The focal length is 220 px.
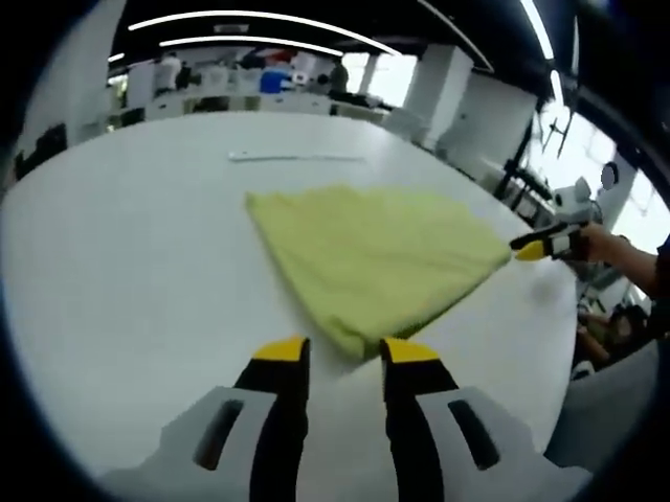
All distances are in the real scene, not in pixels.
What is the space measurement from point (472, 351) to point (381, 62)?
6299mm

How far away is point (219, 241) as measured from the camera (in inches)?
7.36

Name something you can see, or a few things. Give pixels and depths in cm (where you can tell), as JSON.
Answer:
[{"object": "broad white worktop", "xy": [126, 261]}, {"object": "thin pale strip", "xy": [298, 157], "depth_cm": 39.4}, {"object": "yellow-green garment", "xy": [372, 251], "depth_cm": 22.4}]

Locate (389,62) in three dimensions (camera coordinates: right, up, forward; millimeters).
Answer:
(1149, 4551, 4029)

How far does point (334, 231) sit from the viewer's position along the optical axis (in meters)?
0.232

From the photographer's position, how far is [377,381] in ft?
0.415

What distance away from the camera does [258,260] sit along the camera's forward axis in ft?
0.597

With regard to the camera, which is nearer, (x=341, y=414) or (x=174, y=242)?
(x=341, y=414)

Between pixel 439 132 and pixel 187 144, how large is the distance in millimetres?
4400

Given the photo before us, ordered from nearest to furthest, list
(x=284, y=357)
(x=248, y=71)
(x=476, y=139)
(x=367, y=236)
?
(x=284, y=357), (x=367, y=236), (x=248, y=71), (x=476, y=139)

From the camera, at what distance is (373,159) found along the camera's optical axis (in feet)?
1.629

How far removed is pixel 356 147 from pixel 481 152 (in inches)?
174.89

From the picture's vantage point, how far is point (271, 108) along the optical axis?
1800 mm

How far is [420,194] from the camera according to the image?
394mm

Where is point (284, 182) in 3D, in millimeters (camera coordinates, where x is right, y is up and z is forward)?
(-85, 91, 302)

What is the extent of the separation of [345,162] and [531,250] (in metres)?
0.376

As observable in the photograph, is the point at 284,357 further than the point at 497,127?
No

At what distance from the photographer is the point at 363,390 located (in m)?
0.120
